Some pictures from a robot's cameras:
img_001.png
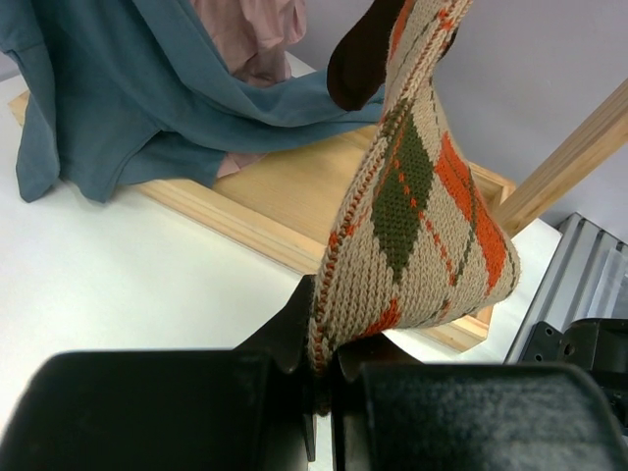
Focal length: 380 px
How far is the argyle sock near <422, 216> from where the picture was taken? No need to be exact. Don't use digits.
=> Nine centimetres
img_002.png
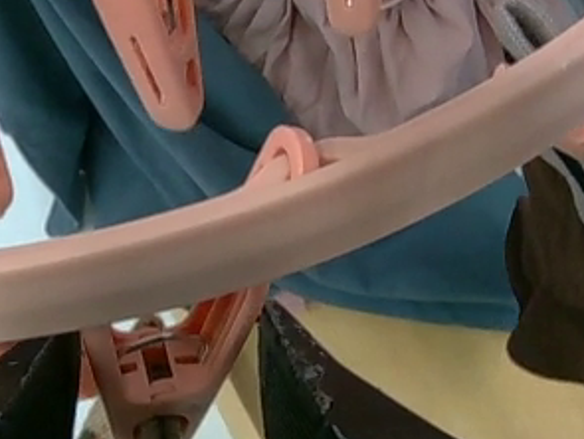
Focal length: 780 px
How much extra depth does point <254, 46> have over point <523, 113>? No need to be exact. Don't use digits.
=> Thirty-five centimetres
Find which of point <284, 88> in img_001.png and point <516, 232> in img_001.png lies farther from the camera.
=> Point <284, 88> in img_001.png
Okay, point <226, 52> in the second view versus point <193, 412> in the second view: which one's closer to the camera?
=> Point <193, 412> in the second view
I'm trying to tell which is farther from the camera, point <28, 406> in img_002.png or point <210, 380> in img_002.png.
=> Point <210, 380> in img_002.png
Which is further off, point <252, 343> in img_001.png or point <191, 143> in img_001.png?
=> Point <191, 143> in img_001.png
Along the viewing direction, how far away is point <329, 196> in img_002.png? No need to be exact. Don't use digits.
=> Ten centimetres
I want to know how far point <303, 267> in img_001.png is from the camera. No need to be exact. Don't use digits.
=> Forty-two centimetres
